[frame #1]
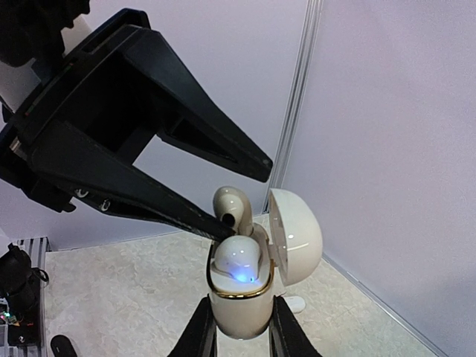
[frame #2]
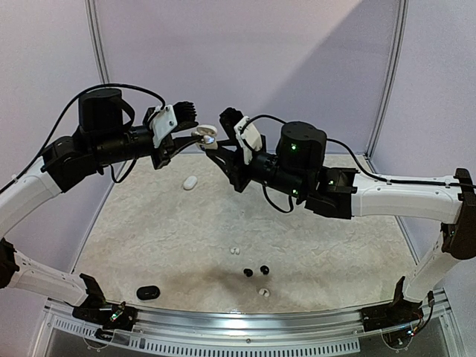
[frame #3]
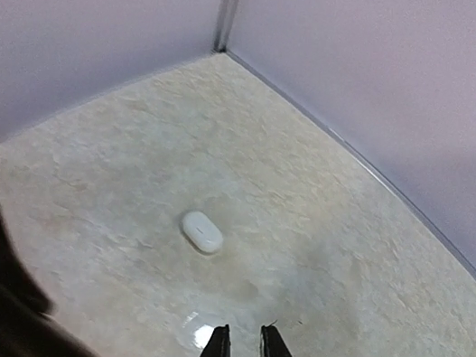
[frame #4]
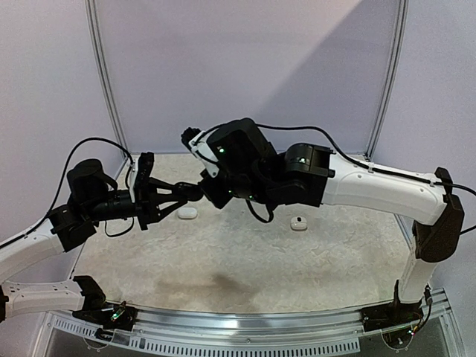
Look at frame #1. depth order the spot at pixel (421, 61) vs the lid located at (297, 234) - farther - the spot at pixel (421, 61)
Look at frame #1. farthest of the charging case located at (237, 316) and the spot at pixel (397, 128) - the spot at pixel (397, 128)
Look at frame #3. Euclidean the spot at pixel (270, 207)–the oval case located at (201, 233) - 13.0 cm
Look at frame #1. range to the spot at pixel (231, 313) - 7.1 cm
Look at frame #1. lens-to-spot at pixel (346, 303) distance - 52.3 cm
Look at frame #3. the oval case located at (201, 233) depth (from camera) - 41.8 cm
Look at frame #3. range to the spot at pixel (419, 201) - 58.2 cm
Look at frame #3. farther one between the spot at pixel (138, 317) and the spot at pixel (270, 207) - the spot at pixel (270, 207)
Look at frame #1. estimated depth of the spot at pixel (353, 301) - 52.9 cm
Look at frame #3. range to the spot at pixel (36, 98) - 48.3 cm
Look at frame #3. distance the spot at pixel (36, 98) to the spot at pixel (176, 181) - 32.3 cm
